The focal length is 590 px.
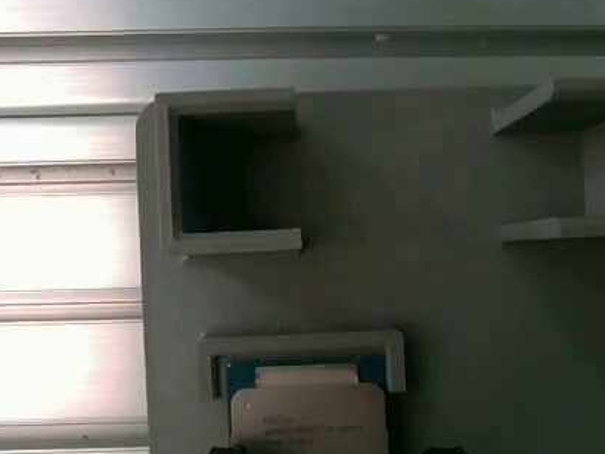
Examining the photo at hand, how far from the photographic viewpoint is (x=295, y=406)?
0.158 metres

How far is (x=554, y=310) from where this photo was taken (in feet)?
0.575

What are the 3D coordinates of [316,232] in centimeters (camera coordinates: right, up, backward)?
(0.4, -0.2, -17.4)

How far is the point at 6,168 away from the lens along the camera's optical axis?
182mm

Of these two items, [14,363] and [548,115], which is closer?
[548,115]

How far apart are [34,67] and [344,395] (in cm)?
13.6

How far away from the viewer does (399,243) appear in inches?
6.86

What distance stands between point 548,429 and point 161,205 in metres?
0.132

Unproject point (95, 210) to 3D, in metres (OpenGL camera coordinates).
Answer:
(-0.064, 0.005, -0.179)

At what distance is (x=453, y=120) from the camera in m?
0.176

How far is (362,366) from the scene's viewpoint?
162mm

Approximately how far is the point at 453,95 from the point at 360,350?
0.081m

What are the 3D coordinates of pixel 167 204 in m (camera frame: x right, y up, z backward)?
(-0.031, 0.005, -0.135)

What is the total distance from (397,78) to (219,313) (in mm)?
90

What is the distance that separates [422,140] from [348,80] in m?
0.030

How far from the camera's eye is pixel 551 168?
176mm

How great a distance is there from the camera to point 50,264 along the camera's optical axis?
0.586 feet

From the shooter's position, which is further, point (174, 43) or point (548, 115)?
point (174, 43)

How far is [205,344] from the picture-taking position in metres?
0.162

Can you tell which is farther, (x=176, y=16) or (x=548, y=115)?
(x=176, y=16)

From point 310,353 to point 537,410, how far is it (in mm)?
73
